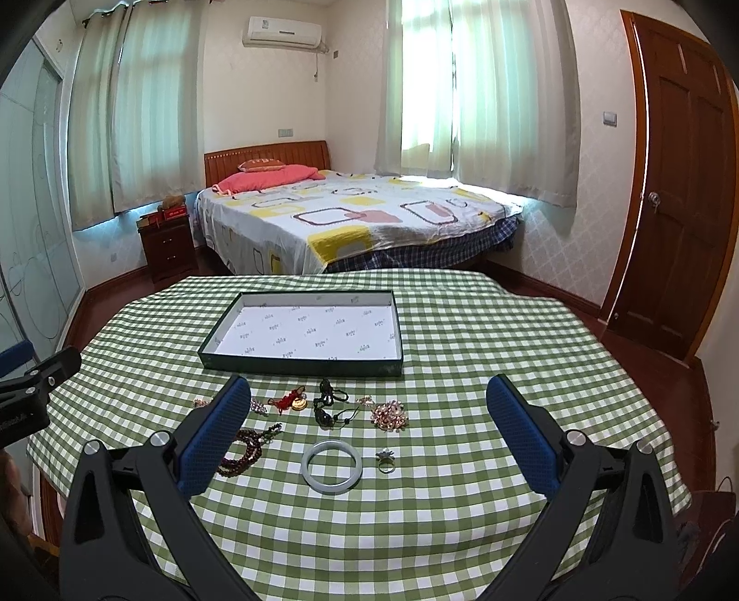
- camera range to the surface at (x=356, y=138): 2.47 metres.
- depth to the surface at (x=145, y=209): 1.84 metres.
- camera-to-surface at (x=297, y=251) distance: 0.82 metres.
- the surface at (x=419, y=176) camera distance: 1.99 metres.
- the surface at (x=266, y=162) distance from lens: 2.16 metres.
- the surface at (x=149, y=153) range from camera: 1.64 metres.
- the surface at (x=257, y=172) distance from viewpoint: 2.12 metres.
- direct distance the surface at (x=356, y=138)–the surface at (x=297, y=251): 2.18 metres.
